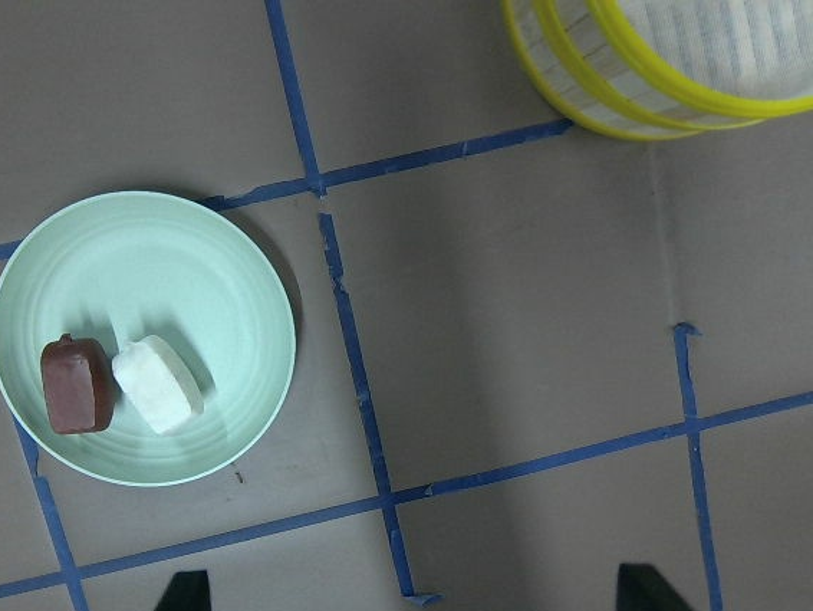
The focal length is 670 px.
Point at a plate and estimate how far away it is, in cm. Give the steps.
Pixel: (140, 259)
Opposite edges: (142, 191), (142, 486)
Span in pixels = 486 - 191 = 295 px
True span: about 19.8 cm
Distance = focal length * true span / span in pixels = 670 * 19.8 / 295 = 45.0 cm
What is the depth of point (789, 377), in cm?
50.7
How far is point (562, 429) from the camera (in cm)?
50.2
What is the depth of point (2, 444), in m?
0.473
